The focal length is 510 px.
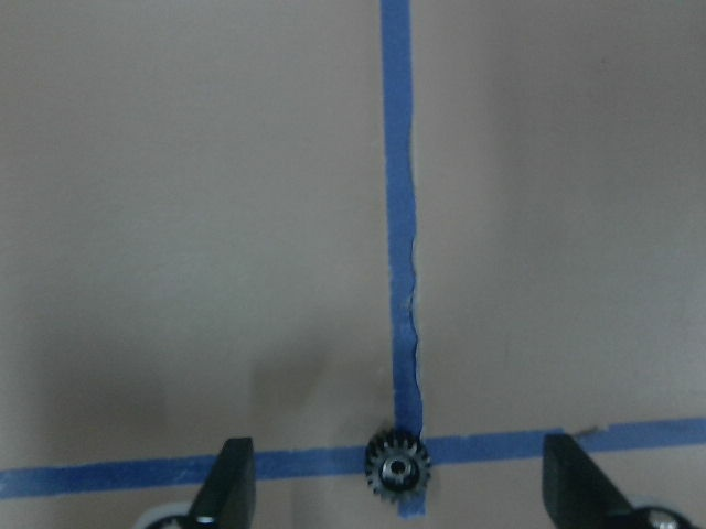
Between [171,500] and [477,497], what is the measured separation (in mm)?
106

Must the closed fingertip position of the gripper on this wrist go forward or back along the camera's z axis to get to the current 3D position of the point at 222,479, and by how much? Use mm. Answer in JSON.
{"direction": "back", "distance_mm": 38}

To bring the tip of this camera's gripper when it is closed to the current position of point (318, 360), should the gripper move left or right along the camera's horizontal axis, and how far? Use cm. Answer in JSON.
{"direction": "left", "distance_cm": 2.5}

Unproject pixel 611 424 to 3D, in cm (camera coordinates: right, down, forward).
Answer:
(9.1, 5.7, 18.2)

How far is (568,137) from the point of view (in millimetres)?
175

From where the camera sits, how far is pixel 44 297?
168mm

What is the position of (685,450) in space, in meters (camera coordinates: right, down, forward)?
(0.119, 0.067, 0.185)

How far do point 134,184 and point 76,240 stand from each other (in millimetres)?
26

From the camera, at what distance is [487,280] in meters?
0.176

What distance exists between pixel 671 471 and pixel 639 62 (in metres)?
0.146

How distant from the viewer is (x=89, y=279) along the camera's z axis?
16.9 centimetres

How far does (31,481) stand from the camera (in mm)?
172

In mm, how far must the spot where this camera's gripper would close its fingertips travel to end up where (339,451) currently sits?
26

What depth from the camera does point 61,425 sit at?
0.562 feet

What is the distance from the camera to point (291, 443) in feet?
0.578

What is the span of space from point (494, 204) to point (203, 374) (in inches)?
4.51

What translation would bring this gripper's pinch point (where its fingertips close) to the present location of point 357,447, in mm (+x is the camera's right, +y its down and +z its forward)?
(-12, 6, 17)

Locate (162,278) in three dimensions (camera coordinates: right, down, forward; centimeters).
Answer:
(-6.4, 0.4, 17.0)

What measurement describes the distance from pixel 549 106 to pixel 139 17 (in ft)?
0.454

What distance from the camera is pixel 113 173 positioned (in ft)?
0.548

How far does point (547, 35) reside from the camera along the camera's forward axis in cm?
17.2
